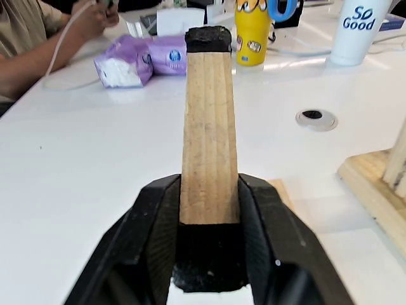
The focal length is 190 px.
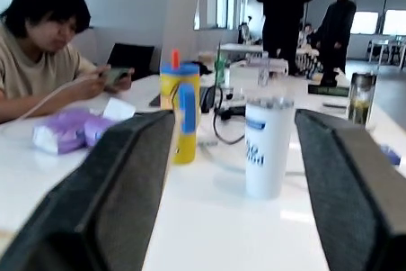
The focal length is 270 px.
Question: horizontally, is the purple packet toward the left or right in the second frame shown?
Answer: Left.

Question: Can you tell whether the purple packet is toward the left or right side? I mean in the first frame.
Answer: Left.

